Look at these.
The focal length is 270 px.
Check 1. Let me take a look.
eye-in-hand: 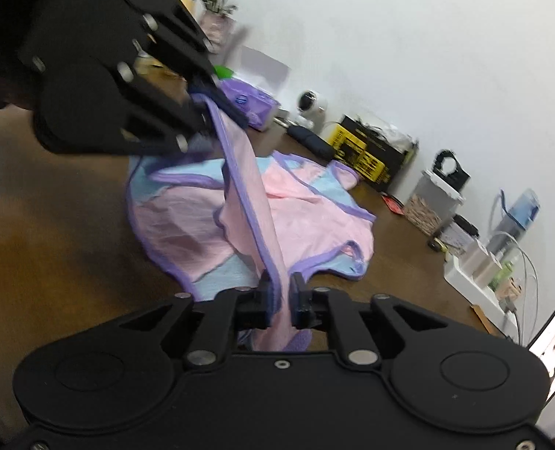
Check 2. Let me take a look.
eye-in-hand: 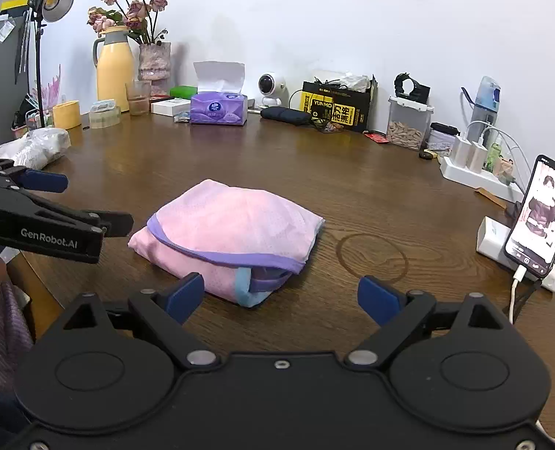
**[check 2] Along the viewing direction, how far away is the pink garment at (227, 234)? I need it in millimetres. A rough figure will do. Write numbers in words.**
two hundred thirty-six millimetres

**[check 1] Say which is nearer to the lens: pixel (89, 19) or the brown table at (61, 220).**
pixel (89, 19)

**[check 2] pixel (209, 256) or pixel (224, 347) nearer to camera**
pixel (224, 347)

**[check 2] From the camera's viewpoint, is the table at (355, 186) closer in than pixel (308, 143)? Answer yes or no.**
yes

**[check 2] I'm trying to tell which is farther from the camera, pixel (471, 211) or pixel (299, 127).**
pixel (299, 127)

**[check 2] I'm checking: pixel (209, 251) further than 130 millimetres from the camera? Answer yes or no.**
yes

